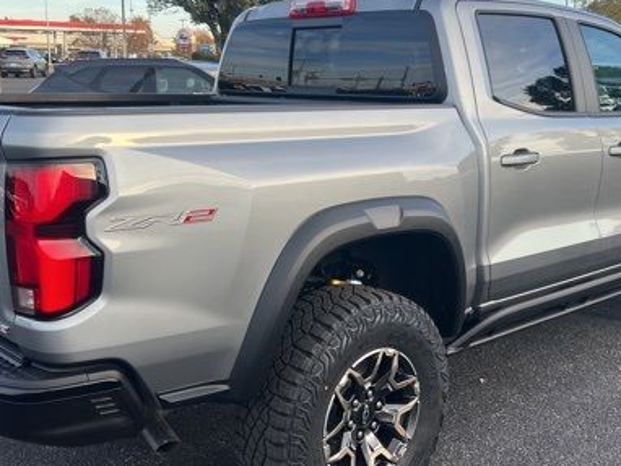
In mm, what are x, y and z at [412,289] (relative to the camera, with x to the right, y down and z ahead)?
(417, 233, 3319)

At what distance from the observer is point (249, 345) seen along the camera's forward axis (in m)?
2.47

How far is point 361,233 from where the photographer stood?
270cm

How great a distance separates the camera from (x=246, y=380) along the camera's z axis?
98.6 inches

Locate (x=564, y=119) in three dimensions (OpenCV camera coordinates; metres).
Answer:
(1.14, -0.51, 3.61)

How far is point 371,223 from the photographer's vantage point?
2.71 m

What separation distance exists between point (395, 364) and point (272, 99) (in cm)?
164

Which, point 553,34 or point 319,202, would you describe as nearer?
point 319,202

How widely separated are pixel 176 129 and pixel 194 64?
8322 mm

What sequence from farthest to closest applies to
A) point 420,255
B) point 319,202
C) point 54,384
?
point 420,255, point 319,202, point 54,384

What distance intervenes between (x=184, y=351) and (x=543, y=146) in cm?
187

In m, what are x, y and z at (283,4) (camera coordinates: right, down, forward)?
(-0.13, -1.14, 3.98)

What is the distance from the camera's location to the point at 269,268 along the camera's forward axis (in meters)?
2.48

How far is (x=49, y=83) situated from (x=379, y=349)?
28.6ft

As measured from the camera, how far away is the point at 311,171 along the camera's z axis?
2572 millimetres

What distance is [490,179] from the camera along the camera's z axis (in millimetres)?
3199

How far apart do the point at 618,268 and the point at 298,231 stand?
224 centimetres

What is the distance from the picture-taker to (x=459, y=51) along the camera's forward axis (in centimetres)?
326

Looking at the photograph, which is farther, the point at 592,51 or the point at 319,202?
the point at 592,51

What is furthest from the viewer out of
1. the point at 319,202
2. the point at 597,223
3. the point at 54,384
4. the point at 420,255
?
the point at 597,223

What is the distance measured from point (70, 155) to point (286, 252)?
747 mm

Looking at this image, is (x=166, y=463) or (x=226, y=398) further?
(x=166, y=463)

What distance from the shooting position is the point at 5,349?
2.31 m
